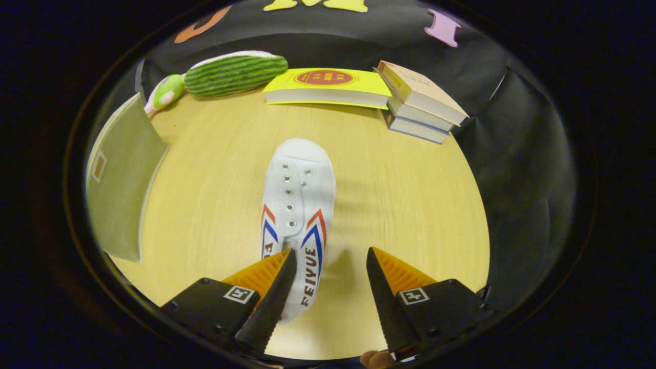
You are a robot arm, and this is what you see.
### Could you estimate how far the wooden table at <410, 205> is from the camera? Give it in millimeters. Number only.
246

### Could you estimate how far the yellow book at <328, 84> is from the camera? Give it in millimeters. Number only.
295

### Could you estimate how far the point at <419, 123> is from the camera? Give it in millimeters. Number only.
306

